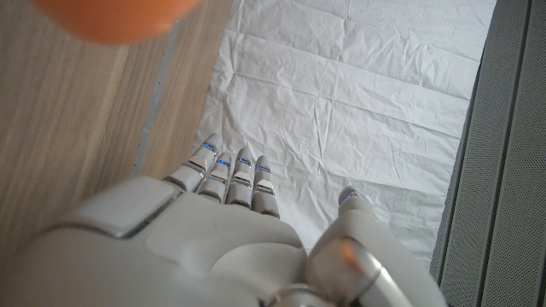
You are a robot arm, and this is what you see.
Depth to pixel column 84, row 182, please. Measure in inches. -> 6.7in
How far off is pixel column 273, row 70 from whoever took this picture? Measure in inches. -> 21.1in
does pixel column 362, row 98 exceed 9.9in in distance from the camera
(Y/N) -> Y
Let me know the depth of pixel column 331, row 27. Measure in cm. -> 56.0cm
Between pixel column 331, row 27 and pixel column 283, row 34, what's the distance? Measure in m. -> 0.147m
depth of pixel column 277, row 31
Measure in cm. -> 54.1cm
